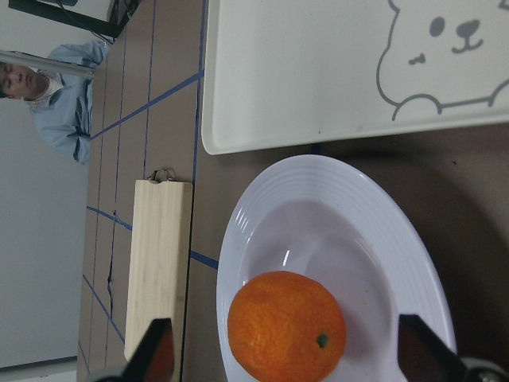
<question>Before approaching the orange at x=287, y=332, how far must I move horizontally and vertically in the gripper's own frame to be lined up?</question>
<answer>5 millimetres right and 25 millimetres down</answer>
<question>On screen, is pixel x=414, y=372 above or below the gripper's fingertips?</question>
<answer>below</answer>
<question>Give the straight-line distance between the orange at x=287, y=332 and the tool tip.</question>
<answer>52 millimetres</answer>
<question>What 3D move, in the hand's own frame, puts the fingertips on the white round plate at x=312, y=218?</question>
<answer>27 millimetres right, 30 millimetres up and 100 millimetres forward</answer>
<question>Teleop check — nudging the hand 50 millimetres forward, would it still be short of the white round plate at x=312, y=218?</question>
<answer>yep</answer>
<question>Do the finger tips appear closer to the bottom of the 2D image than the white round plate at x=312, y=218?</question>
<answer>yep</answer>
